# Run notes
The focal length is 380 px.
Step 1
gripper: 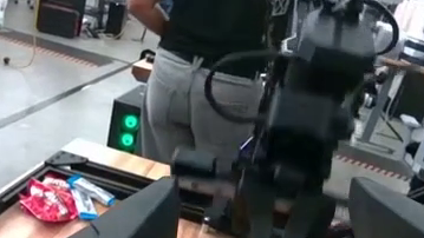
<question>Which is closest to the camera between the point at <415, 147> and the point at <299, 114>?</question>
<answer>The point at <299, 114></answer>
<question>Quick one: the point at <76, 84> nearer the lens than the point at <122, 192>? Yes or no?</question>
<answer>No</answer>
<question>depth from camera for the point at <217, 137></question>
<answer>104.8 cm</answer>
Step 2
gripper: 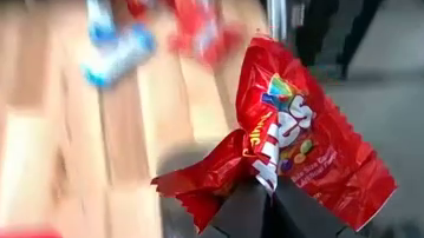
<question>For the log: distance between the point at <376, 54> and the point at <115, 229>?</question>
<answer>179.7 cm</answer>
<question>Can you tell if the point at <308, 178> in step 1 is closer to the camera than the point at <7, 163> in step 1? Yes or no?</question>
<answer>Yes</answer>
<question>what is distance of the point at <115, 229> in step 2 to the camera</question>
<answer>33.4 cm</answer>
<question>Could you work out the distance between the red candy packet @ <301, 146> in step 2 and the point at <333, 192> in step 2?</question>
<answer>1.9 cm</answer>
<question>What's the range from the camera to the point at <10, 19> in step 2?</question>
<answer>48.7 cm</answer>
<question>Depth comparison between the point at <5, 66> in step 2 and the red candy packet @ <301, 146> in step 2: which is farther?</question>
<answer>The point at <5, 66> in step 2</answer>
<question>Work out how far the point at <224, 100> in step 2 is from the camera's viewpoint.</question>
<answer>43.8 cm</answer>
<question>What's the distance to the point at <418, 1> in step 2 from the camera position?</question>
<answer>221.9 cm</answer>
